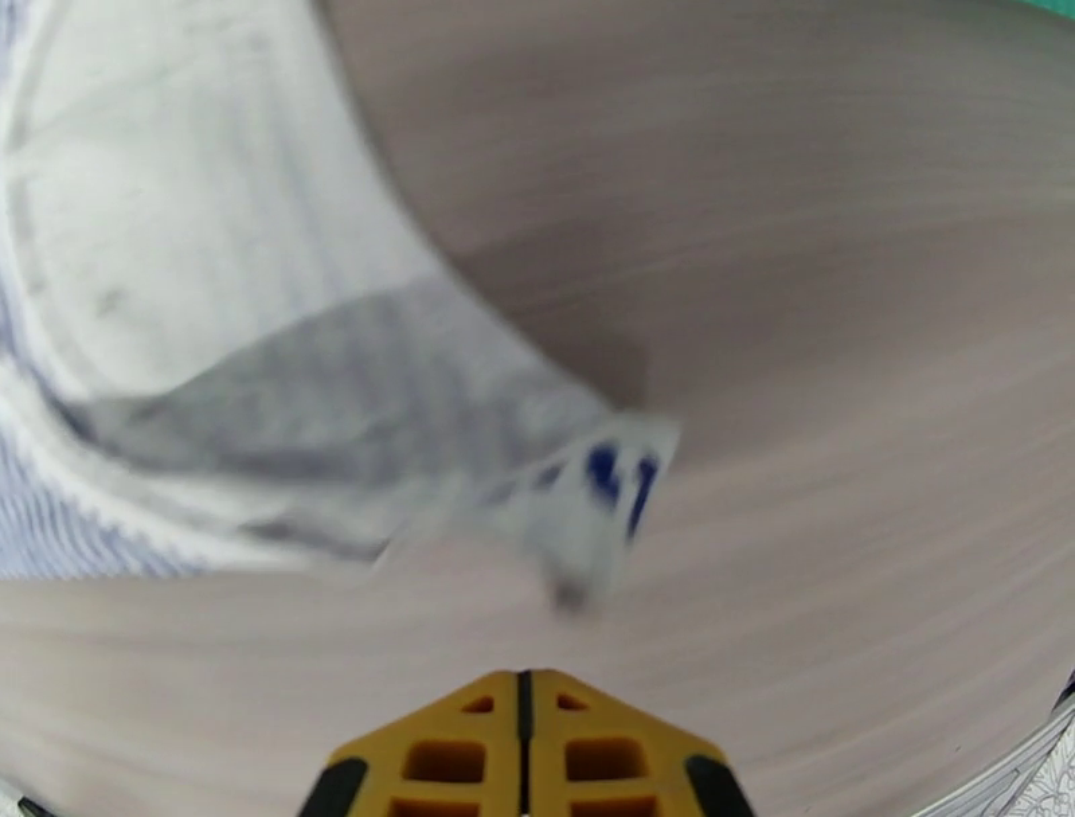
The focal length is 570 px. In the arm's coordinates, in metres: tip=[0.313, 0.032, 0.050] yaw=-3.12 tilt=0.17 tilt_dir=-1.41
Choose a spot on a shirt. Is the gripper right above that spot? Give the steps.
Shirt: at (175, 242)
Spot straight below the gripper: (549, 577)
Gap right in the image ≈ -0.081 m
Gap up in the image ≈ 0.080 m
Image right, in the arm's axes = (cos(yaw), sin(yaw)) = (cos(-3.12), sin(-3.12)) = (-1.000, -0.022)
Image up, in the arm's axes = (-sin(yaw), cos(yaw)) = (0.022, -1.000)
Move = gap right · image right + gap up · image up = -0.081 · (-1.000, -0.022) + 0.080 · (0.022, -1.000) = (0.083, -0.078) m
New position = tip + move = (0.313, 0.032) + (0.083, -0.078) = (0.396, -0.046) m
Distance to move = √(0.083² + (-0.078)²) = 0.114 m
Lined up (within 0.02 m)? 0.114 ≥ 0.02, so no
